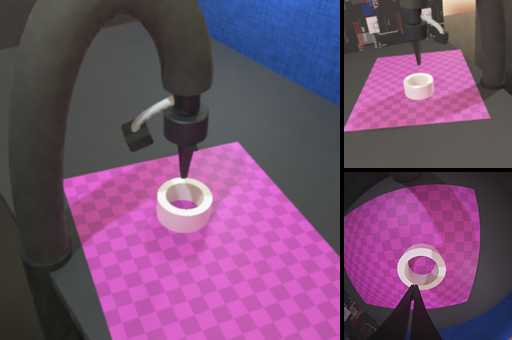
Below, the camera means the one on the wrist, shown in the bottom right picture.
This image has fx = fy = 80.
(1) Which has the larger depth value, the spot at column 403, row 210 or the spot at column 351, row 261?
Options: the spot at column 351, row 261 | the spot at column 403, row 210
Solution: the spot at column 351, row 261
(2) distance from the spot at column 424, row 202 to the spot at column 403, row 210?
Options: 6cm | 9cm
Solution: 6cm
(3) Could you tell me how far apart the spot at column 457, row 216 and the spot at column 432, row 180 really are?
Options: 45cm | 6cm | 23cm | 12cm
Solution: 12cm
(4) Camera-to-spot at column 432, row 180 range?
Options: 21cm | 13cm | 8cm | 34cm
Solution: 13cm
